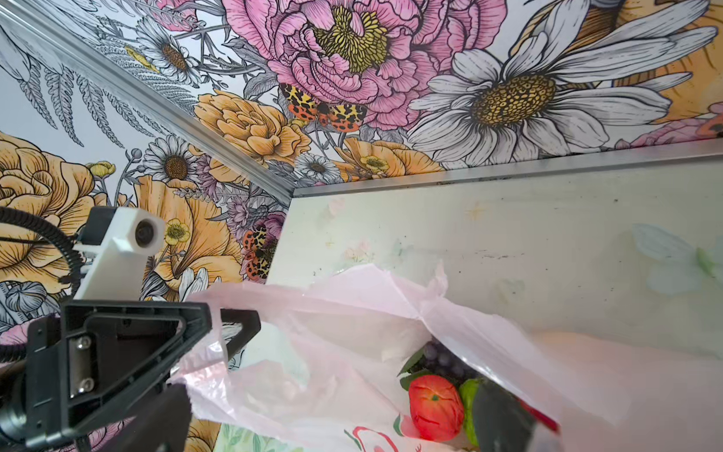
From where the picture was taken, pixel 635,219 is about 41.2 cm away.
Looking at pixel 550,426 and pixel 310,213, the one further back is pixel 310,213.
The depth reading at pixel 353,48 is 40.1 cm.
